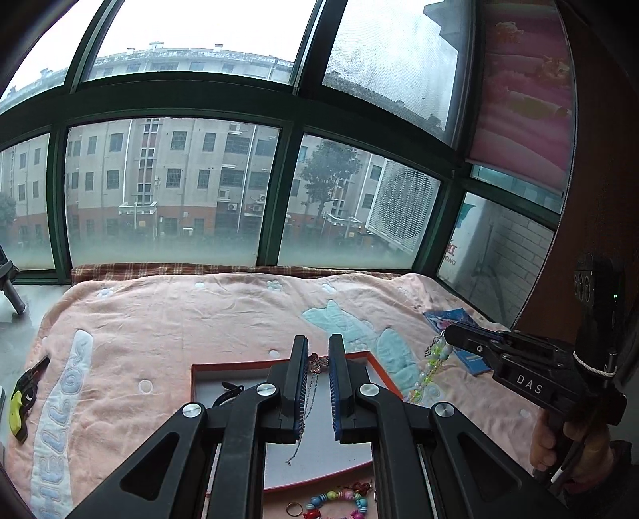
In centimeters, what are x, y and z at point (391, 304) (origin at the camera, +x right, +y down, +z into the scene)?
(19.4, 7.4, 64.9)

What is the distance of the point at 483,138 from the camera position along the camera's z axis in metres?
0.628

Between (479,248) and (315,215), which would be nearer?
(315,215)

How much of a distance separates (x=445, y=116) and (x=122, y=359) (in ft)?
3.479

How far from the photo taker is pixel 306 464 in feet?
0.783

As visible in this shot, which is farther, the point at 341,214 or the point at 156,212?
the point at 341,214

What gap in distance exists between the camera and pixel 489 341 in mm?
155

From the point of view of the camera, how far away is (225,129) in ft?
1.487

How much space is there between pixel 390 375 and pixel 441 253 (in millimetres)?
659

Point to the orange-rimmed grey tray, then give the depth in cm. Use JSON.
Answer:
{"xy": [224, 369], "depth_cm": 32.3}

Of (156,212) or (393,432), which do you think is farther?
(156,212)

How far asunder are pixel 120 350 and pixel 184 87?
0.516 metres

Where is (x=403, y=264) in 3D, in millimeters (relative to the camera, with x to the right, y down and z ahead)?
(323, -53, 915)

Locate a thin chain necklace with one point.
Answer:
(306, 411)

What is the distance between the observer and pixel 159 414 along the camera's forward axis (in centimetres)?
23.7

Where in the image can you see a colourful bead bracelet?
(340, 501)

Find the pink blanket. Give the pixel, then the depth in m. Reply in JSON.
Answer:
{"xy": [168, 320], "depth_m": 0.398}

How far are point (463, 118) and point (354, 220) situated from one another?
1.898 ft

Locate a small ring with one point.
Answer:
[293, 508]

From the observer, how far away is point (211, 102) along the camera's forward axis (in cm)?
37.6

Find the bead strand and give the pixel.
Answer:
(429,369)

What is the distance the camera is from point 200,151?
0.456 m

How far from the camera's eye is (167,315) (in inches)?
16.02
